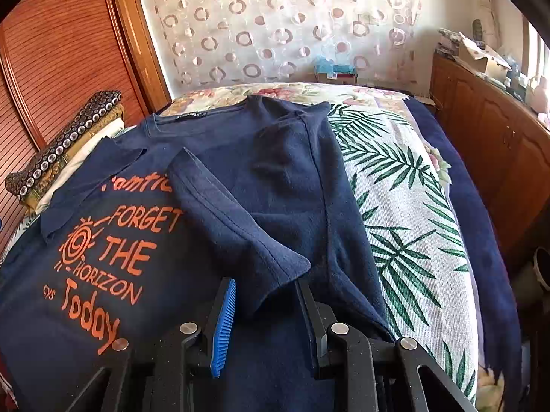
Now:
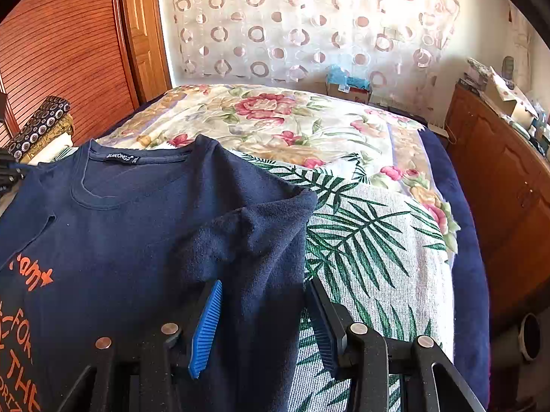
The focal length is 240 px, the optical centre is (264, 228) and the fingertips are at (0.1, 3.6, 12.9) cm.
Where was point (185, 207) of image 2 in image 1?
[255, 123]
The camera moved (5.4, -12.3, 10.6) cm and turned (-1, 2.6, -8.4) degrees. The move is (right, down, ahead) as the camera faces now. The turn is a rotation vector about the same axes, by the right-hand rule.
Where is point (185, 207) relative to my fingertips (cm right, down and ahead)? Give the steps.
Match in image 1: (255, 123)
Lens distortion: too large to triangulate
Estimated depth ≈ 17.0 cm
Right of the camera ≈ -5.8 cm
Down from the camera ≈ -1.6 cm
From the fingertips = (right, down, depth) - fingertips = (-5.8, -1.6, 17.0) - (0.1, 3.6, 12.9) = (-5.9, -5.2, 4.1) cm
Between the fingers? no
